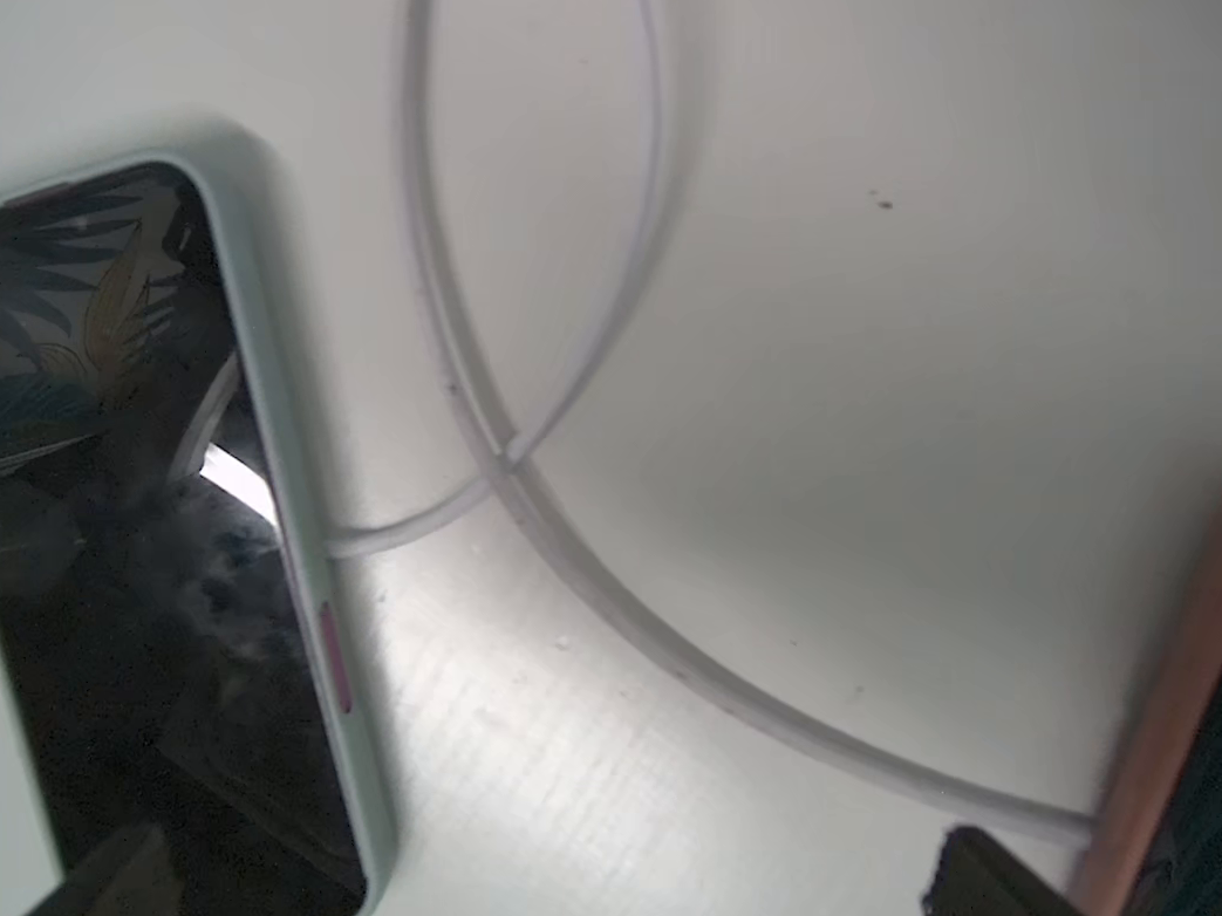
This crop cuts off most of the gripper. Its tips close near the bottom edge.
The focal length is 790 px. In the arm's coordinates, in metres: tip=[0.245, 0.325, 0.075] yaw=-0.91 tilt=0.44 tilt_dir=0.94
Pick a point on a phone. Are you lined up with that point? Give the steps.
Phone: pixel (91, 328)
Going straight down, the gripper lands at: (591, 677)
Offset right in the image ≈ -0.097 m
Offset up in the image ≈ 0.064 m
Image right, in the arm's axes = (cos(yaw), sin(yaw)) = (cos(-0.91), sin(-0.91)) = (0.614, -0.790)
Image up, in the arm's axes = (-sin(yaw), cos(yaw)) = (0.790, 0.614)
Move = offset right × image right + offset up × image up = -0.097 × (0.614, -0.790) + 0.064 × (0.790, 0.614) = (-0.009, 0.116) m
New position = tip + move = (0.245, 0.325) + (-0.009, 0.116) = (0.236, 0.441) m
Distance to move = √((-0.009)² + 0.116²) = 0.116 m
Lined up (within 0.02 m)? 0.116 ≥ 0.02, so no
